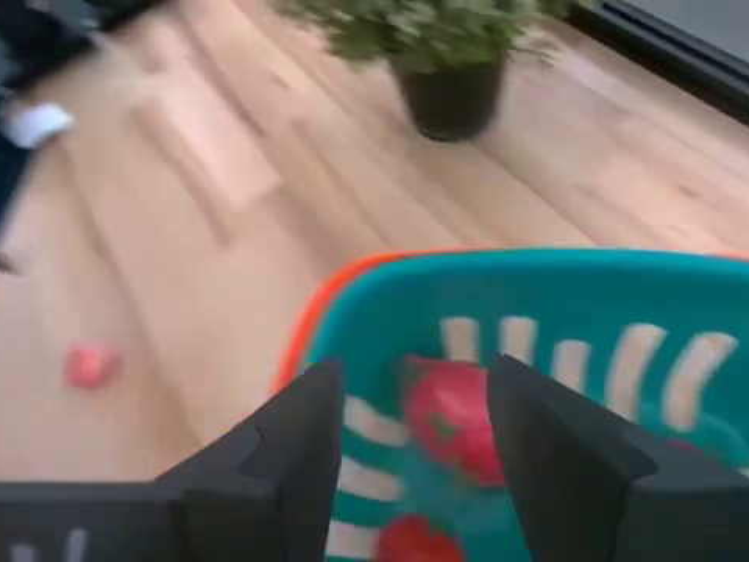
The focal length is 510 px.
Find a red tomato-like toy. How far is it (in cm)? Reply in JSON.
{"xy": [447, 411], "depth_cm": 22.1}
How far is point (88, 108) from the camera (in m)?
0.468
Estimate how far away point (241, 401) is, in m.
0.293
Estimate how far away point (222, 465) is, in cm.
6.0
